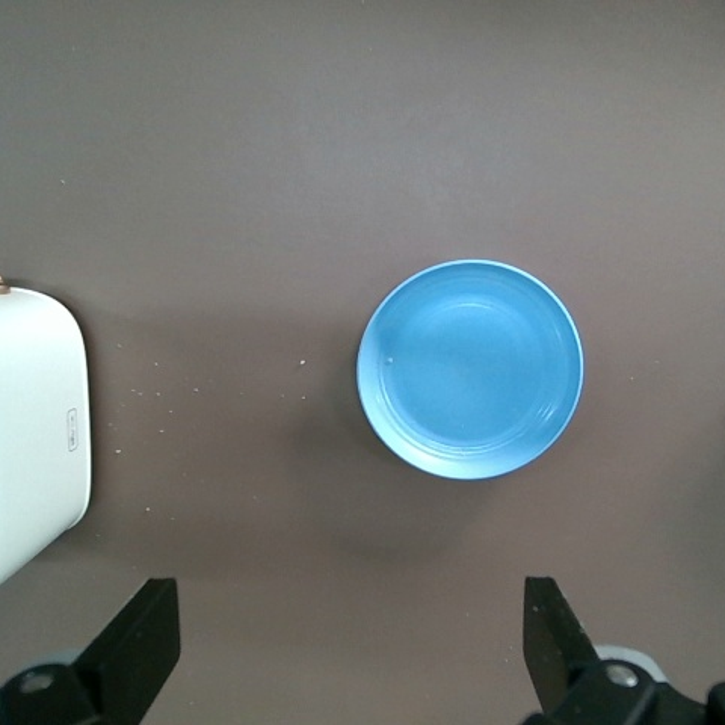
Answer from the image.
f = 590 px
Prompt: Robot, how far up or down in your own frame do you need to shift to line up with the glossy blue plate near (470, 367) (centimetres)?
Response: 3.1 centimeters up

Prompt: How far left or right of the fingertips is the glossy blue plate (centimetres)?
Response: 8.3 centimeters right

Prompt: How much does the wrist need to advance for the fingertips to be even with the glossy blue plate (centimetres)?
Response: approximately 37.4 centimeters

